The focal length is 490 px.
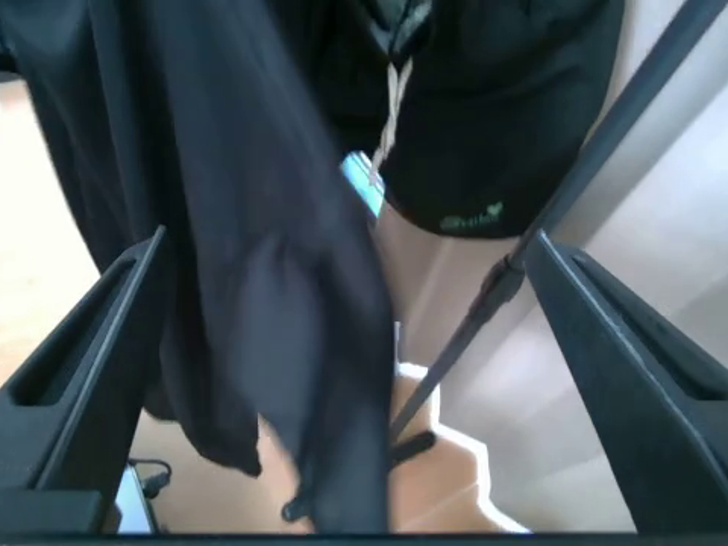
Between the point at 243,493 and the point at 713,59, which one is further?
the point at 243,493

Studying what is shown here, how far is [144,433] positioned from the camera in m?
1.062

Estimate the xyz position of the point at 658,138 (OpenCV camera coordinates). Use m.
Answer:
(0.337, -0.154, 0.592)

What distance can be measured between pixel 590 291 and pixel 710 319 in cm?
60.5

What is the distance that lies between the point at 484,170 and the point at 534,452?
0.599 m

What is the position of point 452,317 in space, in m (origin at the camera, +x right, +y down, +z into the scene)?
(0.191, 0.098, 1.090)

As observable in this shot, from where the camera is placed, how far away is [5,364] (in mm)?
1070

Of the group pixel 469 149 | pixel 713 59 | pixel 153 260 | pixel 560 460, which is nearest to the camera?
pixel 153 260

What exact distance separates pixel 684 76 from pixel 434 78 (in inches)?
10.27

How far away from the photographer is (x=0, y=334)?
3.629 feet

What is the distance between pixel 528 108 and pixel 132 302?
620mm

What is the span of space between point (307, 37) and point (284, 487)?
3.007 ft

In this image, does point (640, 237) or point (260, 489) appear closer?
point (640, 237)

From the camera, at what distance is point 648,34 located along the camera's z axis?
0.538 meters

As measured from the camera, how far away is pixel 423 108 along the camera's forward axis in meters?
0.634

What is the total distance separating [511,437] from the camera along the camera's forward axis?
1.039 m

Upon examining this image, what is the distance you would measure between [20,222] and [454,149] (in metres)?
1.258

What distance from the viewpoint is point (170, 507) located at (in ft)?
3.249

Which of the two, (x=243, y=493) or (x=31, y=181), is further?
(x=31, y=181)

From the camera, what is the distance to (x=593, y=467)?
2.843 ft

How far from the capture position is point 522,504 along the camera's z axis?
1.083 meters

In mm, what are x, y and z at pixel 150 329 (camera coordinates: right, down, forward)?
(-60, 16, 132)

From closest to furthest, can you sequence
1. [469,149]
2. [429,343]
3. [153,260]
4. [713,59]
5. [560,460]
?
[153,260] → [713,59] → [469,149] → [560,460] → [429,343]
